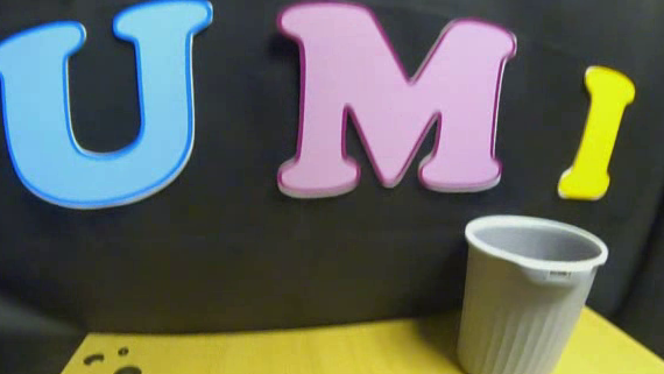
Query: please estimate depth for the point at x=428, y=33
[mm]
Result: It's 355 mm away.
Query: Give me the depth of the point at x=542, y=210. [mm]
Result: Around 453 mm.
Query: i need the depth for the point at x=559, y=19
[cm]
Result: About 37.1 cm.
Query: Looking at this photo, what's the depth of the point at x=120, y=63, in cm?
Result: The depth is 30.7 cm.
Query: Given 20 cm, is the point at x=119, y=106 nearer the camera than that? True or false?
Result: false
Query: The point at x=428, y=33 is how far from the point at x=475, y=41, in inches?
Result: Close to 2.3 in.
